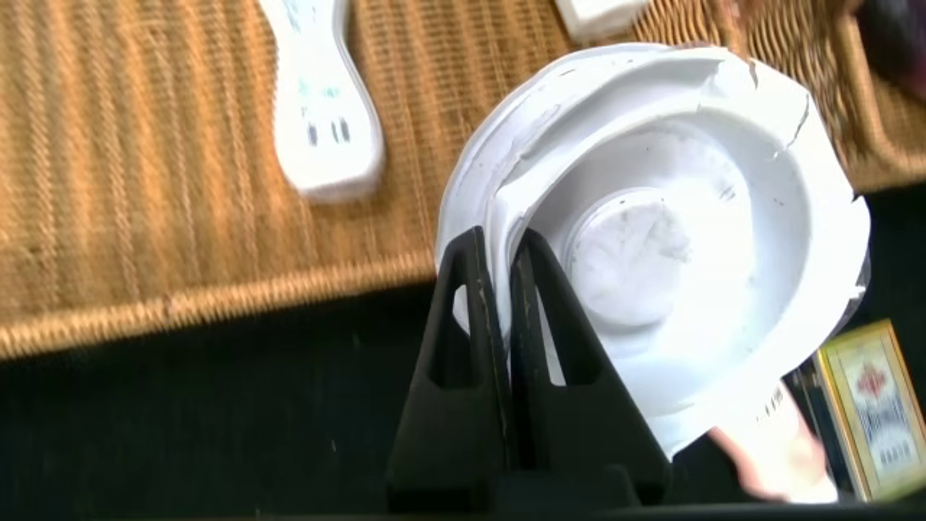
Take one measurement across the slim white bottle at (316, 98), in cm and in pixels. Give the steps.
Physical size ≈ 4.2 cm
Edge pixels: (273, 104), (368, 93)
Size in pixels = √((368 - 273)² + (104 - 93)²) = 96 px
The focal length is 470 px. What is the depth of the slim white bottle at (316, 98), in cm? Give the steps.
Depth = focal length · physical size / size in pixels = 470 · 4.2 / 96 = 20.6 cm
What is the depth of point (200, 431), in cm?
21.7
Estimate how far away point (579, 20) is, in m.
0.251
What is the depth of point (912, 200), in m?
0.333
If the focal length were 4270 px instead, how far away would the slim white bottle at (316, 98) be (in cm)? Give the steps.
Depth = focal length · physical size / size in pixels = 4270 · 4.2 / 96 = 186.8 cm
